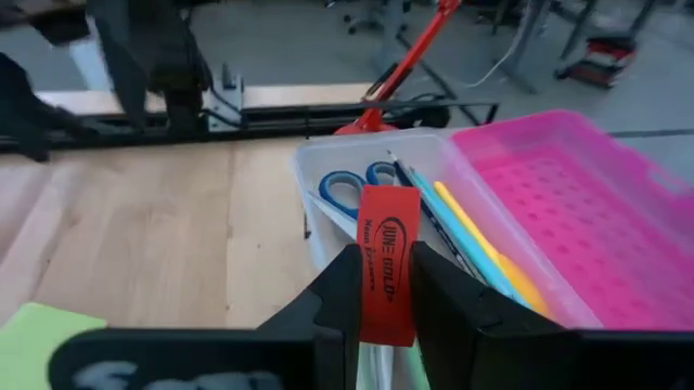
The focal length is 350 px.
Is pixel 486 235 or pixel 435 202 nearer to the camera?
pixel 486 235

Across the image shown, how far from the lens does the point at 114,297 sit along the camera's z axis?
0.359 meters

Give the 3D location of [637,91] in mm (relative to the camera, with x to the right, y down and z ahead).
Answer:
(2200, -797, 2639)

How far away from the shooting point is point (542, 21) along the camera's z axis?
107.41 inches

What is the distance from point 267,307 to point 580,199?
0.309 metres

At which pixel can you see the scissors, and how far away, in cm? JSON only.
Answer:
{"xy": [346, 190], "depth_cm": 27.5}

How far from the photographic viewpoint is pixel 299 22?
3.342 metres

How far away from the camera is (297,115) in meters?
0.606

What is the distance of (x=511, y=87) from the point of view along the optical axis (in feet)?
8.454

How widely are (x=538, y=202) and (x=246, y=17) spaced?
364.9cm

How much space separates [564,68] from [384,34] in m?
1.479

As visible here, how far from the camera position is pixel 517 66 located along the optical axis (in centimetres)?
281.1

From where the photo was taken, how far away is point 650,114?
7.854ft

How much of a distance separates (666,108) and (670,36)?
190.7 centimetres

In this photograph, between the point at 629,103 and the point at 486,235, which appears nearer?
the point at 486,235

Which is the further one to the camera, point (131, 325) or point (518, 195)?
point (131, 325)

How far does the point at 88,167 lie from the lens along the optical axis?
49.7 centimetres

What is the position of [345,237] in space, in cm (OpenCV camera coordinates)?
(-0.2, 2.8, 24.1)
